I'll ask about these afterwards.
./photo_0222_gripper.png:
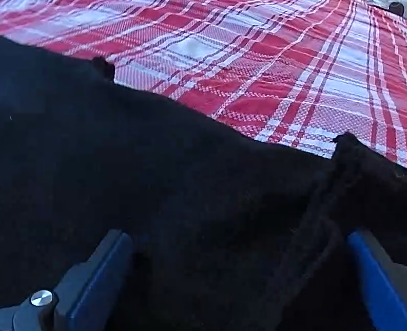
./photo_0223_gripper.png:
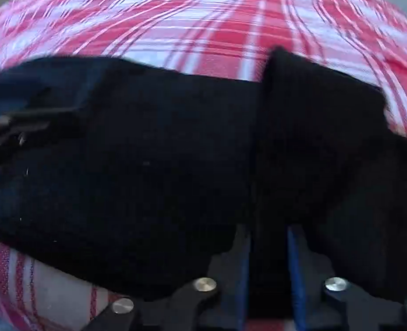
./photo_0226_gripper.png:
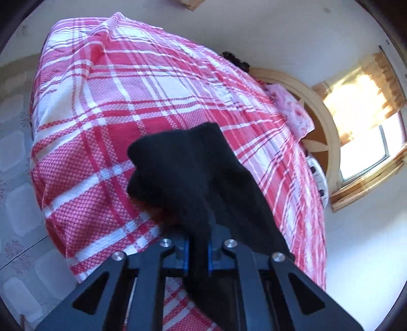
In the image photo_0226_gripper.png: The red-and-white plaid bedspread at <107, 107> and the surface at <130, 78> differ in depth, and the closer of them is the red-and-white plaid bedspread at <107, 107>.
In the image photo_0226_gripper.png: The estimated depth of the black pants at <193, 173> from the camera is 11.2 centimetres.
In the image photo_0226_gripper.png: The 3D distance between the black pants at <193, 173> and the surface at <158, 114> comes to 7.8 centimetres.
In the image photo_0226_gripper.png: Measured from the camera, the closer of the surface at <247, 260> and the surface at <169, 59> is the surface at <247, 260>.
